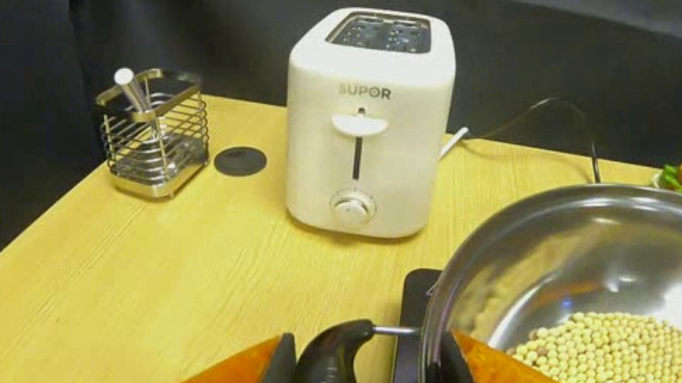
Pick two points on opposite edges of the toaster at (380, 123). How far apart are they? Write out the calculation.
Real span ≈ 11.0 cm
Opposite edges: (286, 111), (443, 132)
Span in pixels = √((443 − 286)² + (132 − 111)²) = 158 px
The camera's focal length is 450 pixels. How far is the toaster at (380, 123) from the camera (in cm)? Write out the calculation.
Depth = focal length × real span / span in pixels = 450 × 11.0 / 158 = 31.3 cm
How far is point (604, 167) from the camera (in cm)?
53.1
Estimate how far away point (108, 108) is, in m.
0.31
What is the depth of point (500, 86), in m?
0.61
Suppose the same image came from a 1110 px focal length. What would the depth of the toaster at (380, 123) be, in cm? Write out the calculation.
Depth = focal length × real span / span in pixels = 1110 × 11.0 / 158 = 77.3 cm
